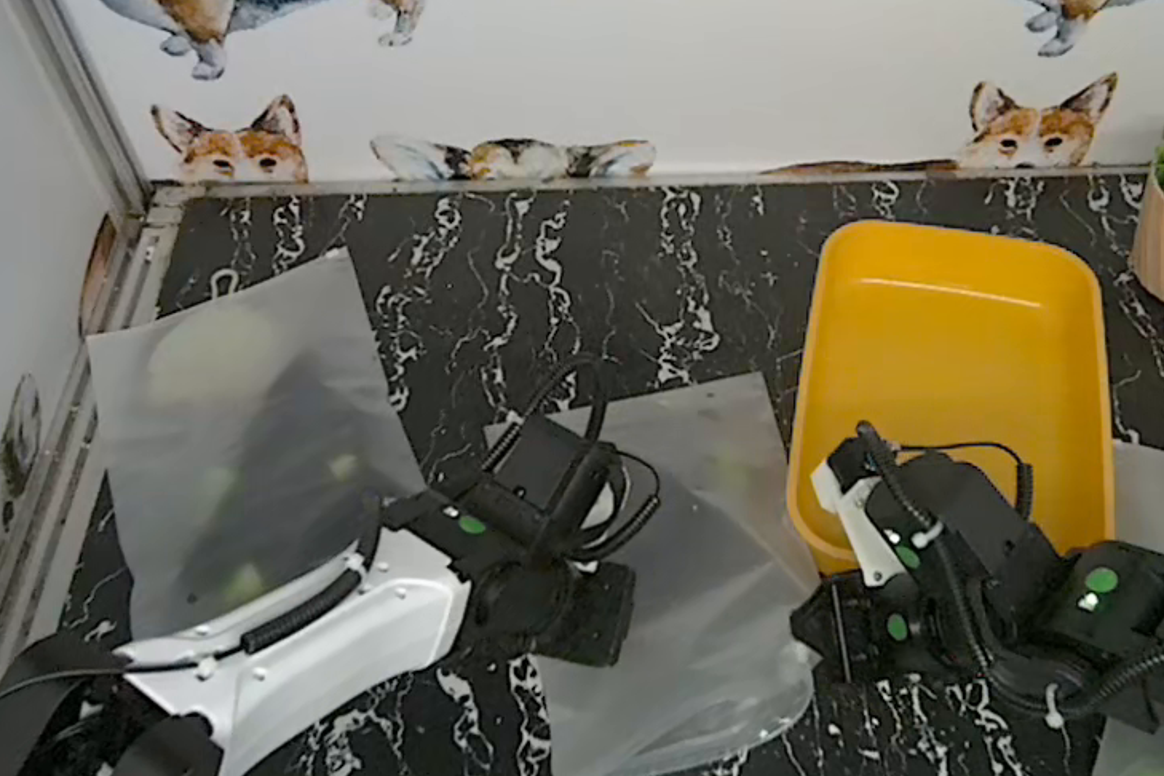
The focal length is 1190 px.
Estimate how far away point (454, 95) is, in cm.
121.8
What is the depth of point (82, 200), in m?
1.217
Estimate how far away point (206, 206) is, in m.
1.251
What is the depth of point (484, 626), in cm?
65.1
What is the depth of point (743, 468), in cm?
98.7
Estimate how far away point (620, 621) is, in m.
0.779
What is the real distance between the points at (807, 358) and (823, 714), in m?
0.288
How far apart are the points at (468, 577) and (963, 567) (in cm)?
25.7
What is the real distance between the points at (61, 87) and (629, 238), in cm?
55.7
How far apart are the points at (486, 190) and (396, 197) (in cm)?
9.4
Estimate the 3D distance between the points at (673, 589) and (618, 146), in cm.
51.1
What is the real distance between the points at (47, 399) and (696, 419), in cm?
60.4
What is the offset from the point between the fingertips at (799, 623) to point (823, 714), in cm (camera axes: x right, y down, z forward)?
2.6, 8.7, 6.7
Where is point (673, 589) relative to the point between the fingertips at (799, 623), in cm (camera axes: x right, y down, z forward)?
-8.5, 0.2, 10.0
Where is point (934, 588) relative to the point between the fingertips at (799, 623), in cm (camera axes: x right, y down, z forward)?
5.3, -6.8, -17.2
